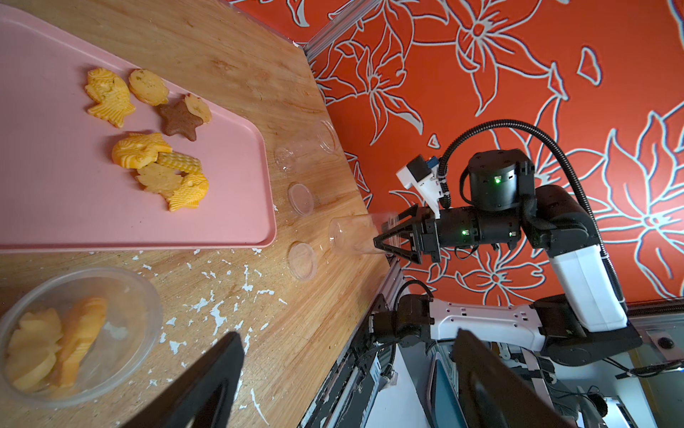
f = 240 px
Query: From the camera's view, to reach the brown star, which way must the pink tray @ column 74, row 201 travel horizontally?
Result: right
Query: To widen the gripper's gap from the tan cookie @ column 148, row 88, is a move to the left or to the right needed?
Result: right
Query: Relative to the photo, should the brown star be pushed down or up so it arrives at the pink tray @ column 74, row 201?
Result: down
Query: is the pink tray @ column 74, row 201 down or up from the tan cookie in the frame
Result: down
